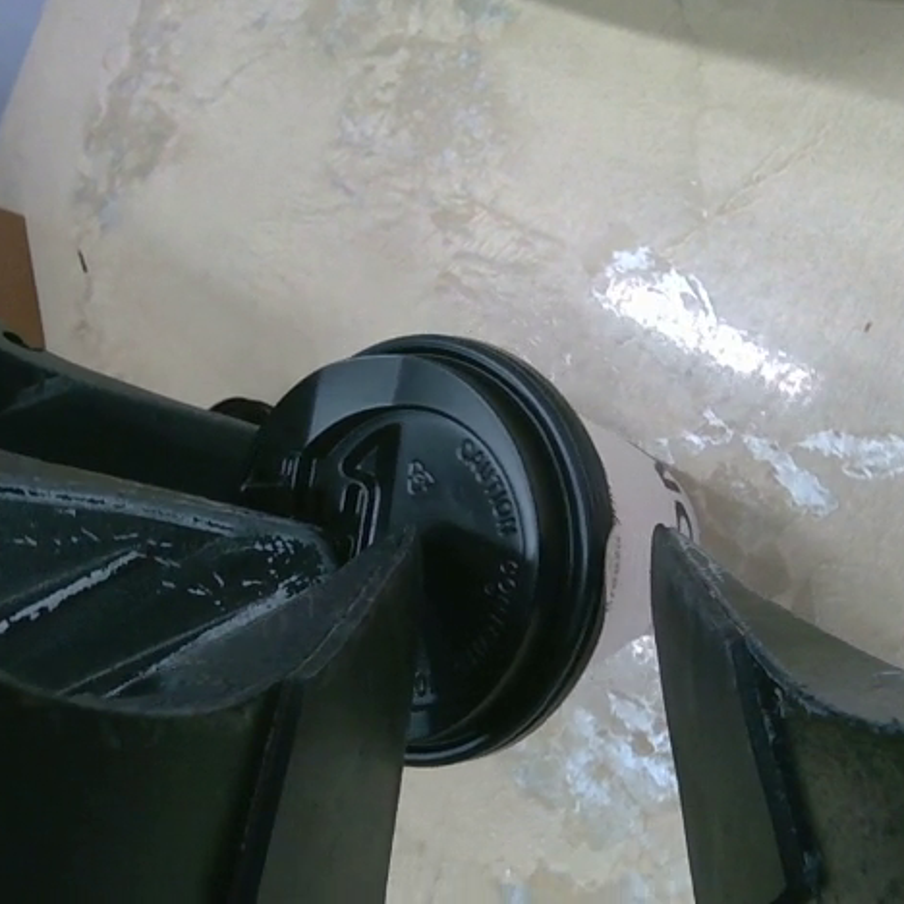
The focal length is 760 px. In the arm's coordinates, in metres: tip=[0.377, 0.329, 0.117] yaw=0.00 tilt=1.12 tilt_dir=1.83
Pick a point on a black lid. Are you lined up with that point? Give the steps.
Black lid: pixel (439, 435)
Where the gripper would land, going straight down: (539, 543)
Offset right in the image ≈ -0.013 m
Offset up in the image ≈ 0.020 m
Image right, in the arm's axes = (cos(yaw), sin(yaw)) = (cos(0.00), sin(0.00)) = (1.000, 0.000)
Image up, in the arm's axes = (-sin(yaw), cos(yaw)) = (0.000, 1.000)
Move = offset right × image right + offset up × image up = -0.013 × (1.000, 0.000) + 0.020 × (0.000, 1.000) = (-0.013, 0.020) m
Goal = tip + move = (0.377, 0.329) + (-0.013, 0.020) = (0.364, 0.349) m
Distance to move = √((-0.013)² + 0.020²) = 0.024 m
Lined up (within 0.02 m)? 0.024 ≥ 0.02, so no
